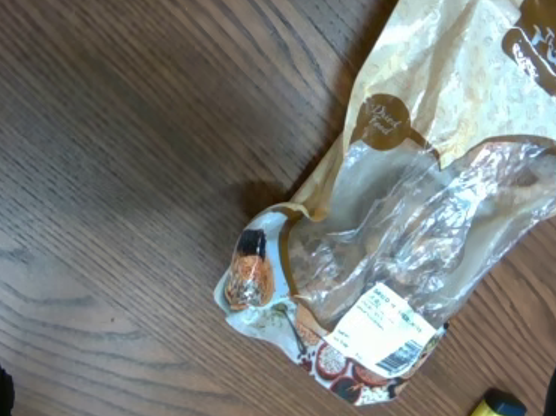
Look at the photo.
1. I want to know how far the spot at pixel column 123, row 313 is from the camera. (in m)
0.242 m
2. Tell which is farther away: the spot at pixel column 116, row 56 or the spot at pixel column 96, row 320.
the spot at pixel column 96, row 320
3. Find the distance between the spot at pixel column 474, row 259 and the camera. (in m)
0.221 m
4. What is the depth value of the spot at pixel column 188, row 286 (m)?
0.241 m
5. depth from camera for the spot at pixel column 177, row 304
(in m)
0.244 m
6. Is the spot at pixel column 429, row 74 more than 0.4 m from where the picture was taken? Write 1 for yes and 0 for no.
0
